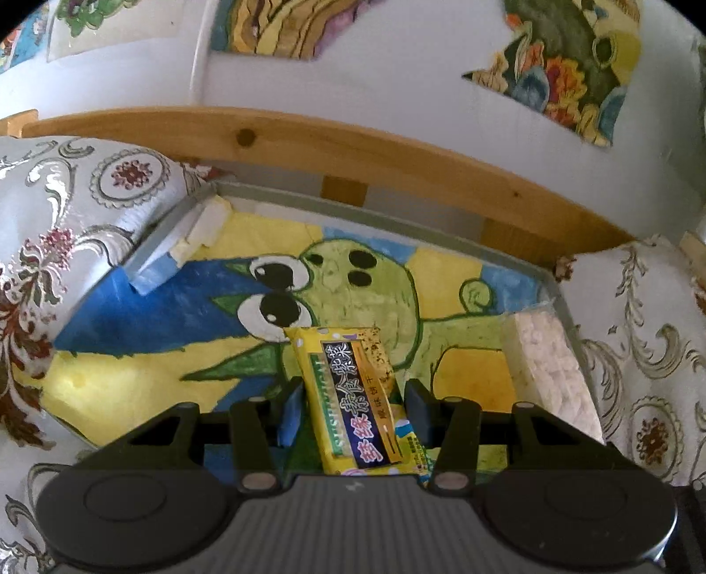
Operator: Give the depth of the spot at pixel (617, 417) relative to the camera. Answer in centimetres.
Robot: The depth is 20 centimetres.
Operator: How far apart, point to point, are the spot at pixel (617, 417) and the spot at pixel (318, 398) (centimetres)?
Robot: My estimate is 25 centimetres.
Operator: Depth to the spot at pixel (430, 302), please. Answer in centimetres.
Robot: 27 centimetres, roughly.
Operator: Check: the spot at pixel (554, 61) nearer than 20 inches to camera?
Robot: yes
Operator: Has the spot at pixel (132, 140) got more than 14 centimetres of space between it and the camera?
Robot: yes
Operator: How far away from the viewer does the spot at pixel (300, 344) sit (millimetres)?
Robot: The camera is 156 millimetres from the spot at pixel (300, 344).
